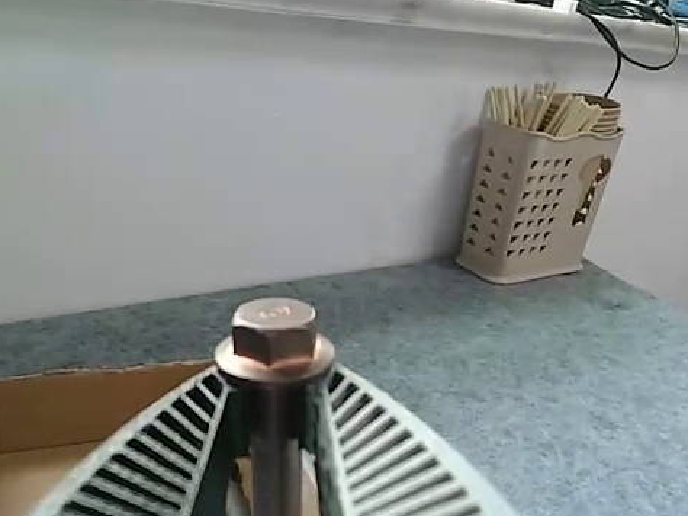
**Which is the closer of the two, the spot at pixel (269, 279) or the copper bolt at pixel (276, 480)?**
copper bolt at pixel (276, 480)

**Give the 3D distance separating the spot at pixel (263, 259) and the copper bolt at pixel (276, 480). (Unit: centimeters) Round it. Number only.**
49

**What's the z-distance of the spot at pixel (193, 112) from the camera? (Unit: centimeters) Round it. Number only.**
50

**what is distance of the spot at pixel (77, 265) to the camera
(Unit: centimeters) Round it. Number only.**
50

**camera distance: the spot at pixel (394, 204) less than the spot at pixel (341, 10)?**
no

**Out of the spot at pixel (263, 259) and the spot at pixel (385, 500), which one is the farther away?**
spot at pixel (263, 259)

